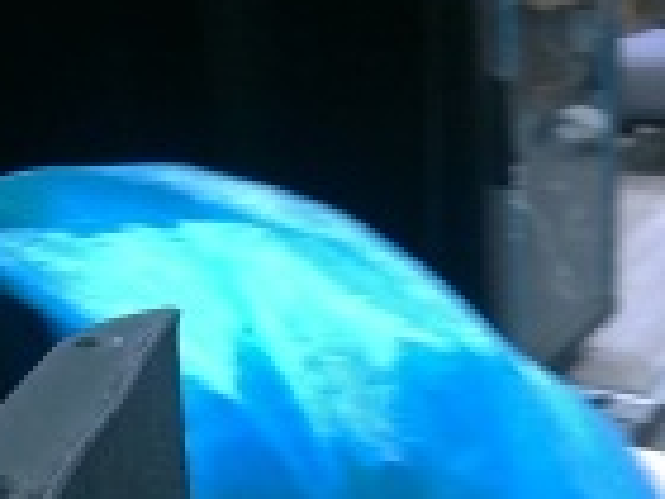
Prompt: How far is pixel (634, 330) beyond pixel (254, 125) as seen from the camera? Answer in a sentence.
Response: The camera's distance to pixel (634, 330) is greater than its distance to pixel (254, 125) by 2 feet.

Prompt: What is the depth value of pixel (615, 254)? Answer in a sentence.
Response: Pixel (615, 254) is at a depth of 7 feet.

Prompt: how about pixel (182, 64), is it farther than 10 feet from the camera
Response: no

Prompt: Please report the distance between the lens and pixel (83, 54). Answer in a sentence.
Response: The range from the camera to pixel (83, 54) is 5 feet.

Prompt: Estimate how far from the lens pixel (467, 273) is. Answer in a sentence.
Response: In camera coordinates, pixel (467, 273) has a depth of 6 feet.

Prompt: Give the depth of pixel (358, 59) relative to the camera. Answer in a sentence.
Response: Along the camera's viewing axis, pixel (358, 59) is 5 feet out.

Prompt: Estimate the distance that separates pixel (358, 59) and pixel (634, 330). Answer in a sentence.
Response: Taking depth into account, pixel (358, 59) and pixel (634, 330) are 4 feet apart.

